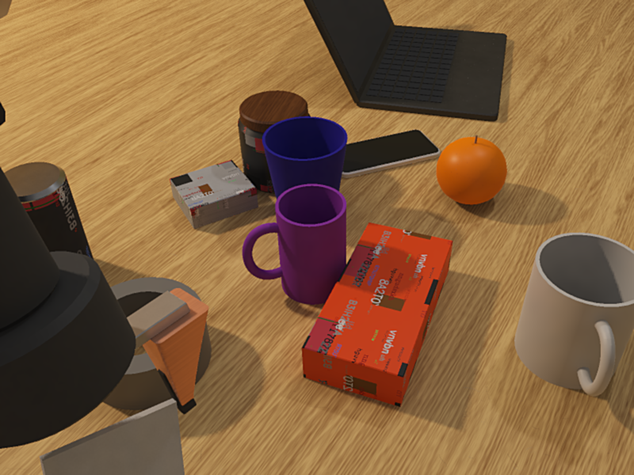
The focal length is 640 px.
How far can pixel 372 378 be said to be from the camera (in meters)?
0.527

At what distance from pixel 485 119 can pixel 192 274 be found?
48.2 cm

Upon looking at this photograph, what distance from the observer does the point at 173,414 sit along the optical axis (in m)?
0.329

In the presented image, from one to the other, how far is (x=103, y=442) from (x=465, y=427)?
0.316 metres

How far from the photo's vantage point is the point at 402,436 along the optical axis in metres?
0.515

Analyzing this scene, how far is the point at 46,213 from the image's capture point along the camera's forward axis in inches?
23.32

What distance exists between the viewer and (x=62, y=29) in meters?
1.211

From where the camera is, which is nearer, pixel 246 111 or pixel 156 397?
pixel 156 397

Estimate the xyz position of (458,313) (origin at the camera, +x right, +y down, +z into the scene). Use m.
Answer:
(0.138, 0.074, 0.619)

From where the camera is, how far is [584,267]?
0.570 metres

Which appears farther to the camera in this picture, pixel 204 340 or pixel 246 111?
pixel 246 111

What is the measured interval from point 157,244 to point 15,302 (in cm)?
47.8

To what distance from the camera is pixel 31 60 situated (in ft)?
3.622

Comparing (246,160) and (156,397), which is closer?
(156,397)

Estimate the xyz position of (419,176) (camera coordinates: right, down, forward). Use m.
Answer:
(0.129, -0.077, 0.802)

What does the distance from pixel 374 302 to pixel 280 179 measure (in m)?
0.181

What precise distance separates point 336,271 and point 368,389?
0.127 meters

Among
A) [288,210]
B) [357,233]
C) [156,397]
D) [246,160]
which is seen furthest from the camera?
[246,160]

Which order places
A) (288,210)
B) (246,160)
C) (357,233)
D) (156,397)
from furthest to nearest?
(246,160), (357,233), (288,210), (156,397)

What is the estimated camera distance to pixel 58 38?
1178 mm

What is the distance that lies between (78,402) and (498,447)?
36.4 centimetres

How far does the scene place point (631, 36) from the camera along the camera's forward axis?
1.122 m

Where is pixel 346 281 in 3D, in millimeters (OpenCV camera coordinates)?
(28, 41, 597)
